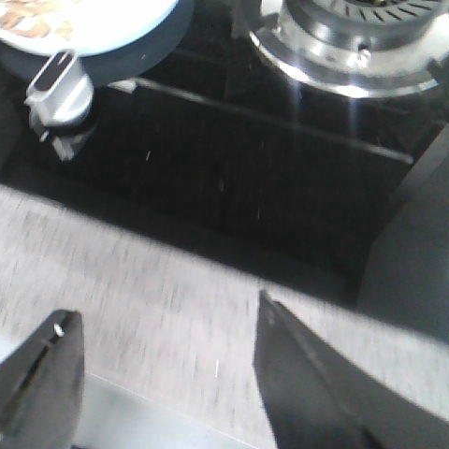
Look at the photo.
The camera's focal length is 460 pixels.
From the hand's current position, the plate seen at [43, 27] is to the left.
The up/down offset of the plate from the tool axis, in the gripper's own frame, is 80 mm up.
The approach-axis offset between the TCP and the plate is 292 mm.
